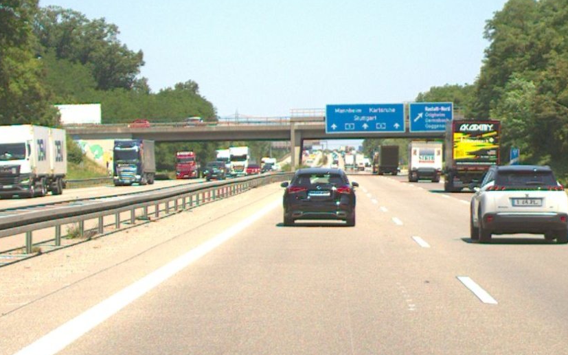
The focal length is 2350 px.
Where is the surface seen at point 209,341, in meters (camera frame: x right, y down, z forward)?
(-0.62, 1.37, 19.77)

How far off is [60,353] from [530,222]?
86.0ft

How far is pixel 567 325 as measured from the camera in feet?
72.7

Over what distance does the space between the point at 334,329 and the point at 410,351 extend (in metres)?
2.43

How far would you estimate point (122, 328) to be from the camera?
70.3 ft

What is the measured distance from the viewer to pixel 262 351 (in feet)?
62.3

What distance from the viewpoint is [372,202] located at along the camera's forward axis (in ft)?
181

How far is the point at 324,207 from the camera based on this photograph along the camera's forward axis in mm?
55611

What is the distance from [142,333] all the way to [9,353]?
2341 mm

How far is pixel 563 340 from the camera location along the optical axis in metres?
20.3

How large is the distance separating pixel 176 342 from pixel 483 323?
3.93 m

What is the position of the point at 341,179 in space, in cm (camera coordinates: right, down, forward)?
(134, 6, 5567)

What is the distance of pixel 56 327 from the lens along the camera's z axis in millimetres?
21446

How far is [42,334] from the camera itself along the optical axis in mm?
20395

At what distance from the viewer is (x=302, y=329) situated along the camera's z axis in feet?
70.3

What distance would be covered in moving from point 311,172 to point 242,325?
33.8 m

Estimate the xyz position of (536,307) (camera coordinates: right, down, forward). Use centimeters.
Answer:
(269, 138, 2499)
